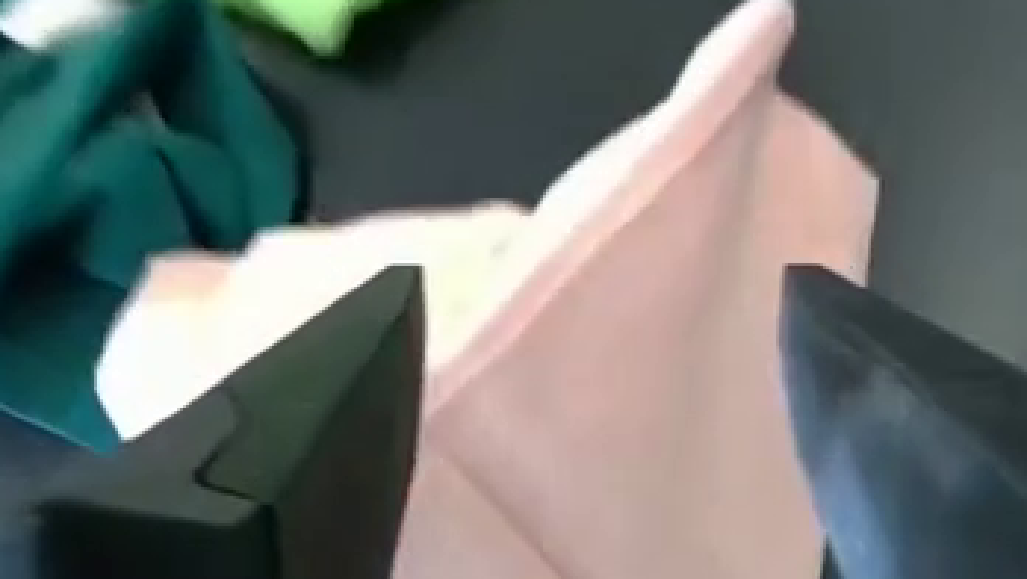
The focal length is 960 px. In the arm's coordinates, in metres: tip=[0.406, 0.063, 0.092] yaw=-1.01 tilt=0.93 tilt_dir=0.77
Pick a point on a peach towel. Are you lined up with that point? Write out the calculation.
Peach towel: at (606, 465)
Where the gripper would land if lowered straight down: (686, 446)
Offset right in the image ≈ -0.011 m
Offset up in the image ≈ -0.005 m
Image right, in the arm's axes = (cos(yaw), sin(yaw)) = (cos(-1.01), sin(-1.01)) = (0.532, -0.847)
Image up, in the arm's axes = (-sin(yaw), cos(yaw)) = (0.847, 0.532)
Move = offset right × image right + offset up × image up = -0.011 × (0.532, -0.847) + (-0.005) × (0.847, 0.532) = (-0.010, 0.007) m
New position = tip + move = (0.406, 0.063) + (-0.010, 0.007) = (0.396, 0.070) m
Distance to move = √((-0.010)² + 0.007²) = 0.012 m
Lined up (within 0.02 m)? 0.012 < 0.02, so yes
